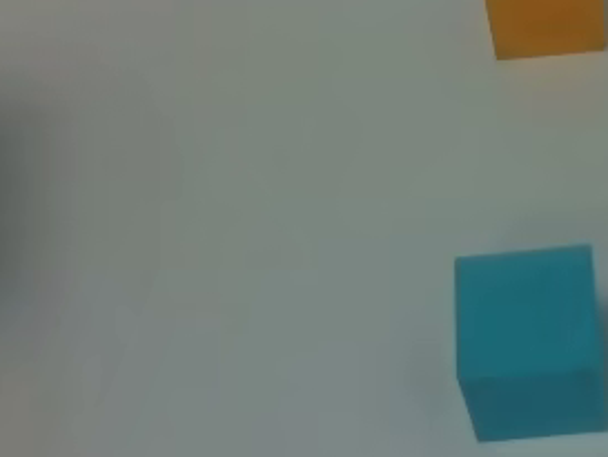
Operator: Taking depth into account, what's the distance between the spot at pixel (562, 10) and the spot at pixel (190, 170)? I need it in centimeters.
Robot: Roughly 14.3 cm.
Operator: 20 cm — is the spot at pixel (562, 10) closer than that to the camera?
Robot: No.
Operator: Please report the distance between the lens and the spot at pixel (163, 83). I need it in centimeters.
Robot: Roughly 52.3 cm.
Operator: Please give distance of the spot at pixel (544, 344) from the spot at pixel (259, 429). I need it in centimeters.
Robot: Roughly 10.2 cm.
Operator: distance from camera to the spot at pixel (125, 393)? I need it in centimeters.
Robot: Roughly 43.8 cm.
